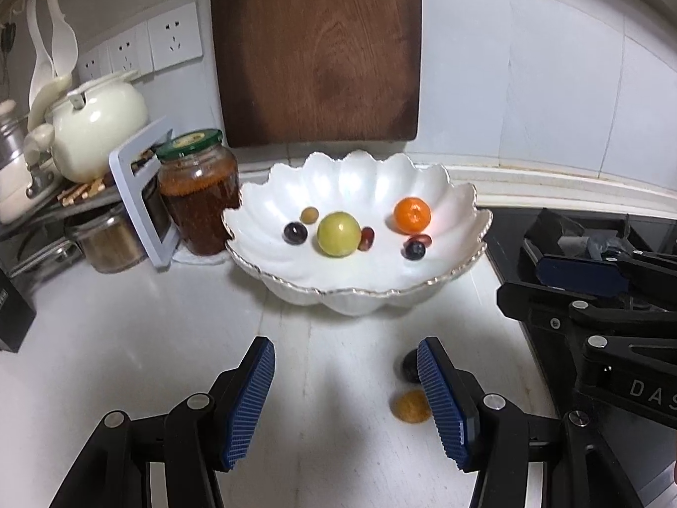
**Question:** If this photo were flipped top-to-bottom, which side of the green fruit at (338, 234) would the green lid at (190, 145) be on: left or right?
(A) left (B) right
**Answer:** (A) left

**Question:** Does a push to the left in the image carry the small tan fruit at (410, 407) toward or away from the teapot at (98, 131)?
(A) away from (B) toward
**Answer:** (B) toward

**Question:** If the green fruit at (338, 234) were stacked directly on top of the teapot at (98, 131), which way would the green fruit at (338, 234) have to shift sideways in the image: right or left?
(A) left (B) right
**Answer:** (A) left

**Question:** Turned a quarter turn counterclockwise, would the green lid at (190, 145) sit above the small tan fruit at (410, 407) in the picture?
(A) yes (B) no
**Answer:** (B) no

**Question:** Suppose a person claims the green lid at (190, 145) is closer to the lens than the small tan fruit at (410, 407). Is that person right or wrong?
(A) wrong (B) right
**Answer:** (A) wrong

